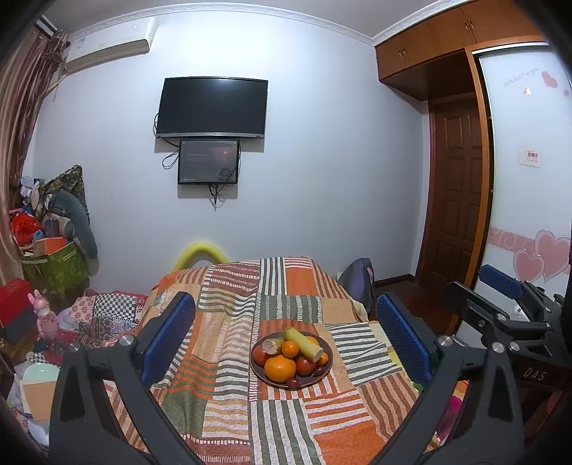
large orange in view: yes
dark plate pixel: x=306, y=381
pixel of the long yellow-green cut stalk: x=302, y=344
